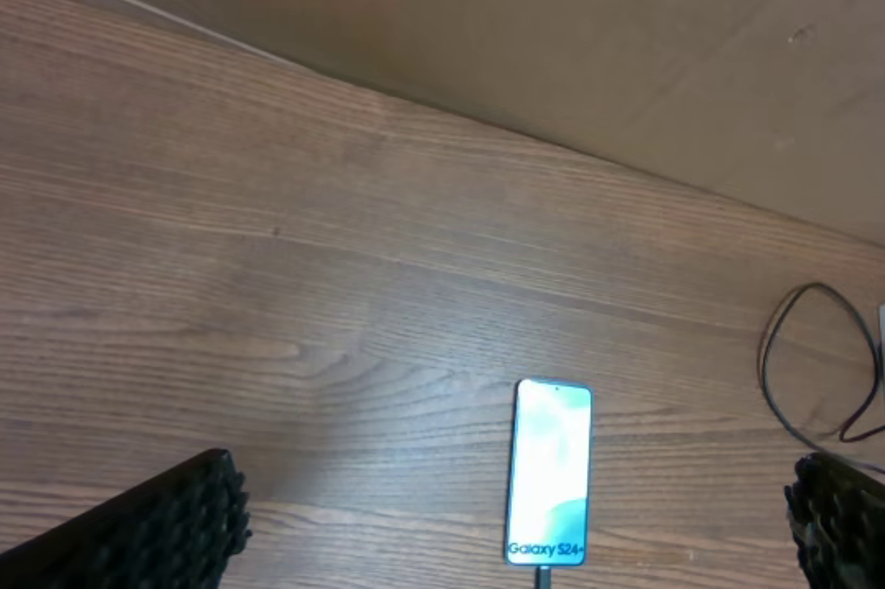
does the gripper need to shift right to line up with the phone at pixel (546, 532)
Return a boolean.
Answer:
true
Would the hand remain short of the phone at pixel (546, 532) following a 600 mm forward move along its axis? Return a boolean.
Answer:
false
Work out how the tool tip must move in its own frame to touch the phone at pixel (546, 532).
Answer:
right 36 mm / down 322 mm / forward 257 mm
